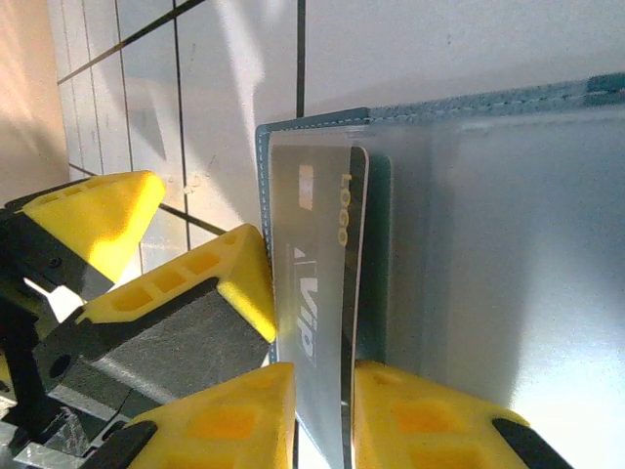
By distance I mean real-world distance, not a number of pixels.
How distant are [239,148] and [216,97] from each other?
28mm

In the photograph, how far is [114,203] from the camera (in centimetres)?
19.9

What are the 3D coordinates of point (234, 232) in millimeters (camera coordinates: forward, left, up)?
(136, 27, 2)

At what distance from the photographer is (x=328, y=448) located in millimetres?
105

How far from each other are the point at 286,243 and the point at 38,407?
93 mm

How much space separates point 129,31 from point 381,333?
9.64 inches

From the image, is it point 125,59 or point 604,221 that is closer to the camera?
point 604,221

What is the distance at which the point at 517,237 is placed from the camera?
0.240 feet

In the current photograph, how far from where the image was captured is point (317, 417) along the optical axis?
0.107 meters

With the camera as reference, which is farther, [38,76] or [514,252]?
[38,76]

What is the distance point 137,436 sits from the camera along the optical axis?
6.0 centimetres

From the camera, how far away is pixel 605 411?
6.6cm

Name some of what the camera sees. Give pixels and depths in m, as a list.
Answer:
- card (317,254): 0.098 m

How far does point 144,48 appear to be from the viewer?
22.3 centimetres

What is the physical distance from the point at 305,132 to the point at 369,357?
0.064m

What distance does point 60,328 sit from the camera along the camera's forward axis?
4.16 inches

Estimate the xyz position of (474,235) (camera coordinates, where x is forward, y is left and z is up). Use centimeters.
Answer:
(7.9, -3.3, 0.1)
